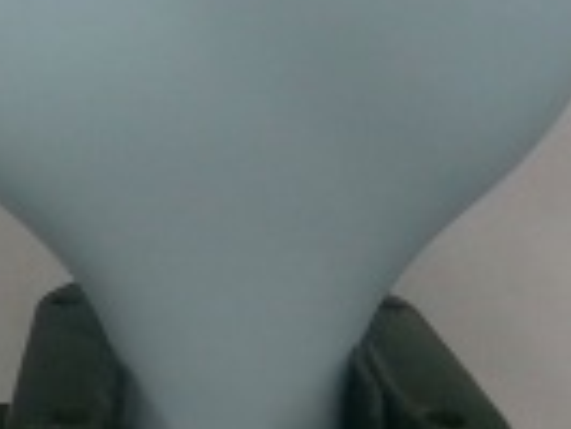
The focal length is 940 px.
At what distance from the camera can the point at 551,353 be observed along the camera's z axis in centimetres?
15.3

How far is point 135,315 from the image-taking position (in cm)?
8.1

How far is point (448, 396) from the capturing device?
81 millimetres

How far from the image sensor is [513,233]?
0.520ft

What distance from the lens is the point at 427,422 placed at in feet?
0.25

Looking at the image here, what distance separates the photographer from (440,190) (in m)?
0.08

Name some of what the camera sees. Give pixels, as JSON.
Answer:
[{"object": "light blue hairbrush", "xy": [225, 79]}]

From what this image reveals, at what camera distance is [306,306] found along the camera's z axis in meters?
0.09

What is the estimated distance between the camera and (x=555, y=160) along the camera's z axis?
0.16 m

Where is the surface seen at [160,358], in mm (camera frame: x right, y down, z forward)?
(-11, 13, 82)

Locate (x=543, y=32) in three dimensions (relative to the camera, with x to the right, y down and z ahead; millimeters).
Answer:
(20, -14, 80)
